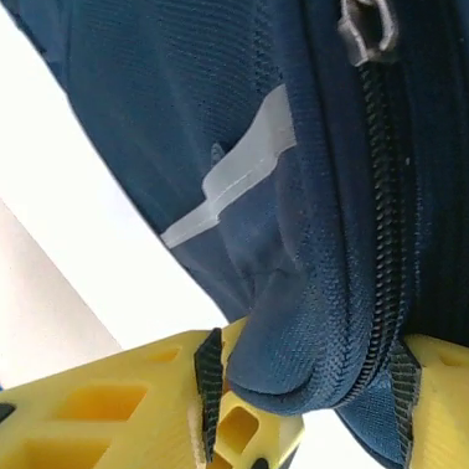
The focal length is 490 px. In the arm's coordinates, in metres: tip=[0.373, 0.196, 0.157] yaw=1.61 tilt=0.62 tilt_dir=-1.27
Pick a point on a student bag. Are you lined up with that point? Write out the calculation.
Student bag: at (318, 340)
Spot straight below the gripper: (309, 354)
Error right in the image ≈ 0.002 m
Error up in the image ≈ 0.007 m
Image right, in the arm's axes = (cos(yaw), sin(yaw)) = (cos(1.61), sin(1.61)) = (-0.039, 0.999)
Image up, in the arm's axes = (-sin(yaw), cos(yaw)) = (-0.999, -0.039)
Move = error right × image right + error up × image up = 0.002 × (-0.039, 0.999) + 0.007 × (-0.999, -0.039) = (-0.007, 0.002) m
Target = tip + move = (0.373, 0.196) + (-0.007, 0.002) = (0.366, 0.198) m
Length of the move = √((-0.007)² + 0.002²) = 0.007 m
Lined up (within 0.02 m)? 0.007 < 0.02, so yes
